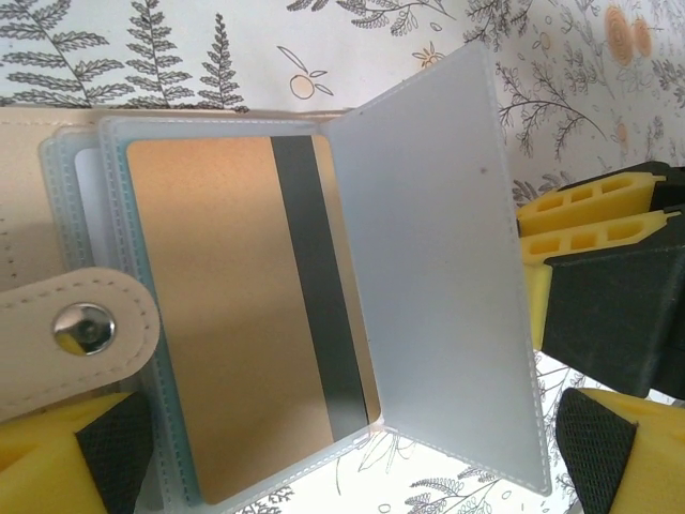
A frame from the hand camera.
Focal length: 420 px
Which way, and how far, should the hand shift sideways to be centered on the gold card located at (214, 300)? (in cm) 3.3 cm to the left
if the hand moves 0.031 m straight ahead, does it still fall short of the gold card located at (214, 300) nope
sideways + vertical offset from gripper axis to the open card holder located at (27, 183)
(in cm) 7.3 cm to the left and 4.7 cm up
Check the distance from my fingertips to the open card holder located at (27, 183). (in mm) 89 mm
